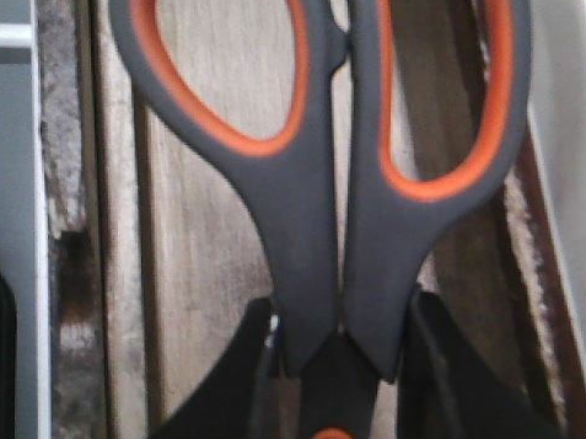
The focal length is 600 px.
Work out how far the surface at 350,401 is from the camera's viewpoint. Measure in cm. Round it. I'd estimate 13 centimeters.
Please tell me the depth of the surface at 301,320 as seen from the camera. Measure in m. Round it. Looks like 0.12 meters.
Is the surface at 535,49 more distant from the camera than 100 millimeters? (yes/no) Yes.
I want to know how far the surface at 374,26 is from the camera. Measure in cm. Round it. 10 centimeters from the camera.
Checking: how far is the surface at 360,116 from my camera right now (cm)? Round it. 11 centimeters or so.
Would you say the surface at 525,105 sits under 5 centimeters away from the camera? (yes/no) No.
